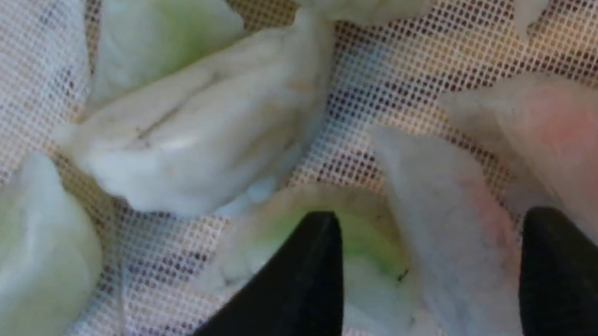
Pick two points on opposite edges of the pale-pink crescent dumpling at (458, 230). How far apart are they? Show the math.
Physical size ~ 2.0 cm
Edges: (408, 248), (507, 213)
Size in the image = sqrt((507 - 408)**2 + (248 - 213)**2) = 105 px
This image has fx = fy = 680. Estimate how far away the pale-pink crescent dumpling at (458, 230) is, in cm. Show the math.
Distance = focal length * physical size / size in the image = 680 * 2.0 / 105 = 13.0 cm
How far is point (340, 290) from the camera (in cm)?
9.0
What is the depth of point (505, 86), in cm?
13.4
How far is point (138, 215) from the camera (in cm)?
14.2
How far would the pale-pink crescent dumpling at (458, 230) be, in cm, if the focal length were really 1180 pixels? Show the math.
Distance = focal length * physical size / size in the image = 1180 * 2.0 / 105 = 22.5 cm
